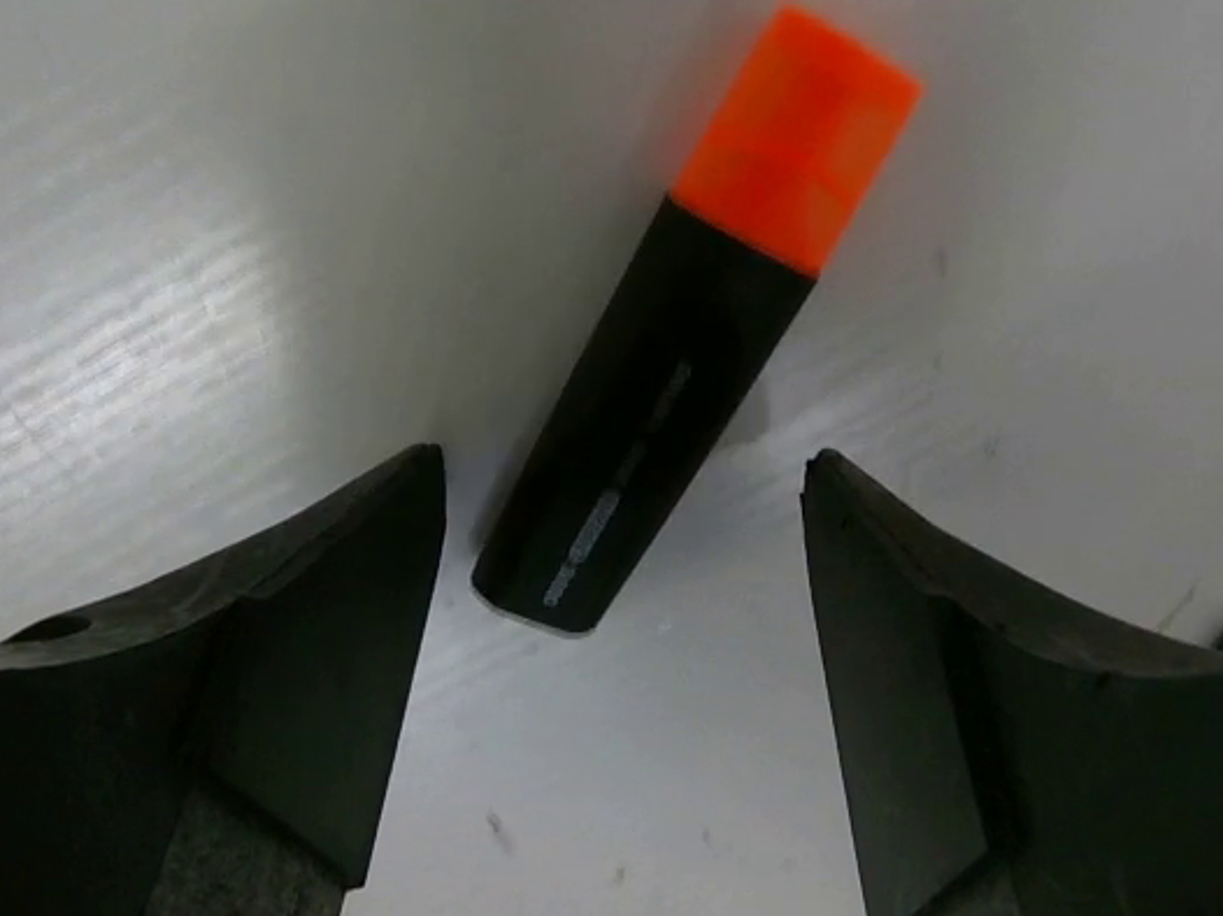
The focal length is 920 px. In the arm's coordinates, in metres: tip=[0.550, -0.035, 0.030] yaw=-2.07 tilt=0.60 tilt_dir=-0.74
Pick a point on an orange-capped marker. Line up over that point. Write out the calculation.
Orange-capped marker: at (687, 326)
Going straight down, the gripper lands at: (619, 468)
Gap right in the picture ≈ 0.010 m
Gap up in the picture ≈ 0.026 m
Picture right, in the arm's axes = (cos(yaw), sin(yaw)) = (cos(-2.07), sin(-2.07)) = (-0.479, -0.878)
Picture up, in the arm's axes = (-sin(yaw), cos(yaw)) = (0.878, -0.479)
Move = gap right × picture right + gap up × picture up = 0.010 × (-0.479, -0.878) + 0.026 × (0.878, -0.479) = (0.018, -0.021) m
Goal = tip + move = (0.550, -0.035) + (0.018, -0.021) = (0.568, -0.056) m
Length of the move = √(0.018² + (-0.021)²) = 0.028 m
Already lined up (within 0.02 m)? 0.028 ≥ 0.02, so no
